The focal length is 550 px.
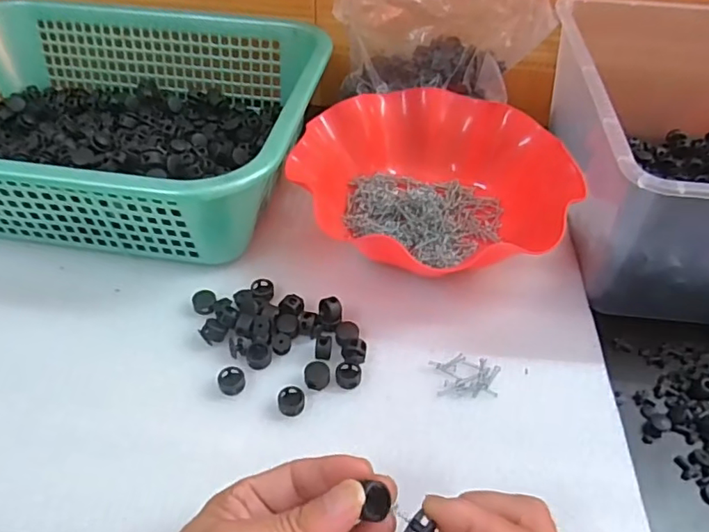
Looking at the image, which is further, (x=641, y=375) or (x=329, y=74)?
(x=329, y=74)

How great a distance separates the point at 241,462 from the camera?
1.101ft

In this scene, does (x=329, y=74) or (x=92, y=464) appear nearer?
(x=92, y=464)

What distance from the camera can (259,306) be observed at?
39.9 cm

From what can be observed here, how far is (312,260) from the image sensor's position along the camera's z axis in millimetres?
458

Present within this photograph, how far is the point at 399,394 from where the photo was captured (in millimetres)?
370

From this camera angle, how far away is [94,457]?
1.091ft

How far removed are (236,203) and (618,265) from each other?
28.2 centimetres

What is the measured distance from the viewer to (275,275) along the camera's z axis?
1.440ft

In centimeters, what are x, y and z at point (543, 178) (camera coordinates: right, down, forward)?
(16.1, -7.4, 47.2)

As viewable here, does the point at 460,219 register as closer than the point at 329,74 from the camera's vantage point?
Yes

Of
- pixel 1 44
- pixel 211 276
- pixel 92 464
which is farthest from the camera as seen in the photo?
pixel 1 44

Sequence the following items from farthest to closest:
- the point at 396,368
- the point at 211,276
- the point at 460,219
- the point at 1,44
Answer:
the point at 1,44
the point at 460,219
the point at 211,276
the point at 396,368

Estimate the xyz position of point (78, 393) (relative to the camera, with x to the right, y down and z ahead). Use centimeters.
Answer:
(-18.0, 8.3, 36.2)

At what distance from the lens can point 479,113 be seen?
0.518 m

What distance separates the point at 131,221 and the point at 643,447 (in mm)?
384

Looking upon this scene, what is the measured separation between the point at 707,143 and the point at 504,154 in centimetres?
23.7

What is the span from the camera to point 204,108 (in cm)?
58.6

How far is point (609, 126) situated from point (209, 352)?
1.023ft

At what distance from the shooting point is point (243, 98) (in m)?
0.609

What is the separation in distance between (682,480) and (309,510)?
0.251m

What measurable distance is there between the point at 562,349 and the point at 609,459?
85 millimetres

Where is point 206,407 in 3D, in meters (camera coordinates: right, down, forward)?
(-0.095, 0.091, 0.357)
